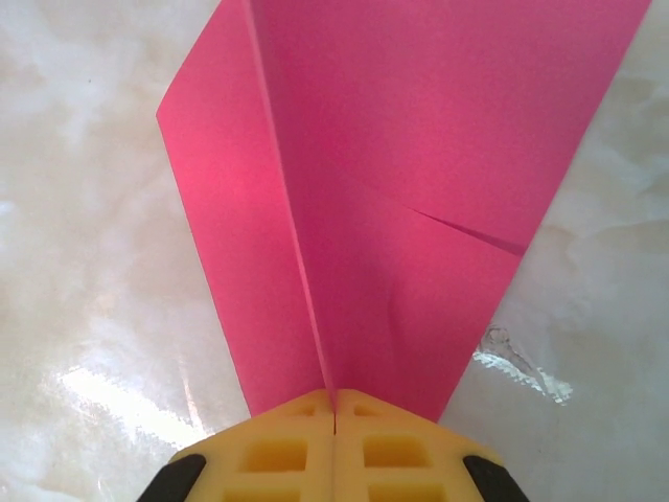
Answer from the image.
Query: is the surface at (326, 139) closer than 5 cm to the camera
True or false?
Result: False.
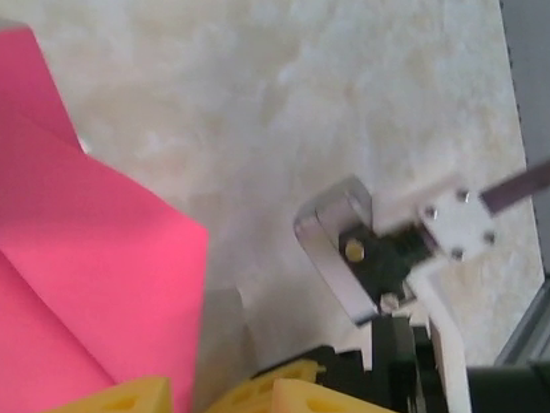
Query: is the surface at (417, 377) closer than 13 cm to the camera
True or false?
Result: False.
